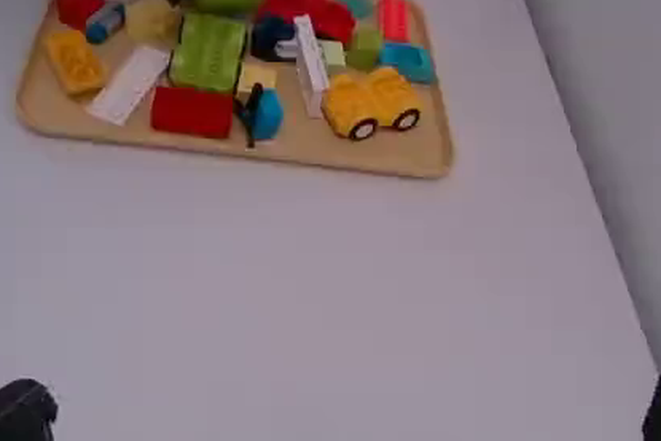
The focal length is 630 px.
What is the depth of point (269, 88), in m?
0.535
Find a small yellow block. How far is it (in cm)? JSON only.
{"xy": [80, 72], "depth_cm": 50.9}
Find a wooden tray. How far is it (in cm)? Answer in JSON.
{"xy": [419, 152], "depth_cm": 58.4}
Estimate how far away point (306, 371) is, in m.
0.430
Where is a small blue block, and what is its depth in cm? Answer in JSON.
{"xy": [408, 58], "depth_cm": 63.4}
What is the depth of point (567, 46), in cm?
73.8
